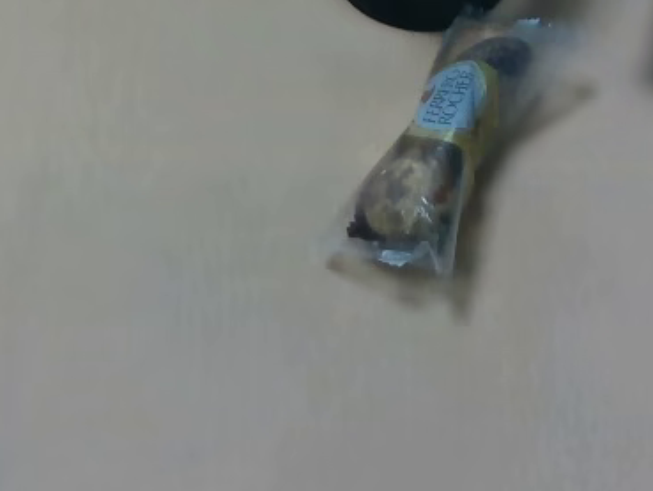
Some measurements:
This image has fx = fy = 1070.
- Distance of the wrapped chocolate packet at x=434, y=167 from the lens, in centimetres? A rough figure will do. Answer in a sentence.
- The z-distance from the camera to the wrapped chocolate packet at x=434, y=167 is 39 cm.
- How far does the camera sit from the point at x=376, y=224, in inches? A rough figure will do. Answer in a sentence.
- The camera is separated from the point at x=376, y=224 by 16 in.
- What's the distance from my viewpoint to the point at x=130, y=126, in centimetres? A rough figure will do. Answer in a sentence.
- The estimated depth of the point at x=130, y=126 from the camera is 44 cm.
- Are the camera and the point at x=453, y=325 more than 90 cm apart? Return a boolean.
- false
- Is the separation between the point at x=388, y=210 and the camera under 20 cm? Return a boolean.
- false
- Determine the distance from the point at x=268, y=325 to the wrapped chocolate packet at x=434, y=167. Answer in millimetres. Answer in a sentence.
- The 3D distance between the point at x=268, y=325 and the wrapped chocolate packet at x=434, y=167 comes to 85 mm.
